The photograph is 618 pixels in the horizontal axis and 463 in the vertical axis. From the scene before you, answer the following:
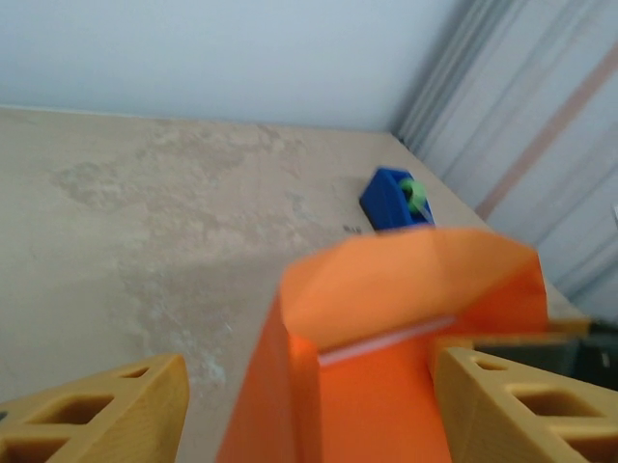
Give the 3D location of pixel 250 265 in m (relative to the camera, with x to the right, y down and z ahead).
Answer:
(-0.059, 0.040, 0.406)

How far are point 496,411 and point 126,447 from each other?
65 millimetres

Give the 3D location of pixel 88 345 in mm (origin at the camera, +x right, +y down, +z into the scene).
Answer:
(-166, 89, 285)

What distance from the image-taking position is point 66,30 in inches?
18.97

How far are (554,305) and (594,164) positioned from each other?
0.819 feet

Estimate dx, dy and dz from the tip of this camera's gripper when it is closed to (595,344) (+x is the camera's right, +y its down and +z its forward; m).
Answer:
(0.109, 0.010, 0.048)

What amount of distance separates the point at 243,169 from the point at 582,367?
0.460 metres

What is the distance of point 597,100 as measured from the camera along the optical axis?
60.9 cm

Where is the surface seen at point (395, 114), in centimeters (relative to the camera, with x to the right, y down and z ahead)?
(22.2, -28.2, 92.2)

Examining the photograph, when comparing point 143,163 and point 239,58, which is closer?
point 143,163

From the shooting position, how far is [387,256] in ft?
0.570

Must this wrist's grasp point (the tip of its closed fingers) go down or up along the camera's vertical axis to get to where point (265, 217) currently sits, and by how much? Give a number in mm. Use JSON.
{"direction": "up", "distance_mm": 49}

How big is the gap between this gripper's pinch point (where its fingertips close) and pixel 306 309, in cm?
6.8

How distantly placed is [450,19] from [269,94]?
1.391ft

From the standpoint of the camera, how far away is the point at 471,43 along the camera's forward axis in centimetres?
76.1

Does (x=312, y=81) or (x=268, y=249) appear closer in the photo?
(x=268, y=249)

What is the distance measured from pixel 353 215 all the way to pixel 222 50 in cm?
33.8

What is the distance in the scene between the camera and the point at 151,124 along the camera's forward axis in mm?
534

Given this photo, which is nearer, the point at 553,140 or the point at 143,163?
the point at 143,163

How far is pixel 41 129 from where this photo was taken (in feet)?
1.460

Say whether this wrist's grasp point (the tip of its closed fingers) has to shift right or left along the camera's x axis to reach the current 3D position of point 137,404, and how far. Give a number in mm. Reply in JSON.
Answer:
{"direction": "left", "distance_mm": 32}

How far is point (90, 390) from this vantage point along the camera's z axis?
0.072 meters

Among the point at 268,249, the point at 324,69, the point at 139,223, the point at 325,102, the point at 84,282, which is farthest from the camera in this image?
the point at 325,102

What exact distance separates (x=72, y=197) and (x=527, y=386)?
429 mm

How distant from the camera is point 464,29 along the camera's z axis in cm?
76.3

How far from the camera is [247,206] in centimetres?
47.8

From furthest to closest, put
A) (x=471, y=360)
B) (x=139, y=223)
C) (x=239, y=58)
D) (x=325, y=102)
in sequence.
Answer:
(x=325, y=102) → (x=239, y=58) → (x=139, y=223) → (x=471, y=360)
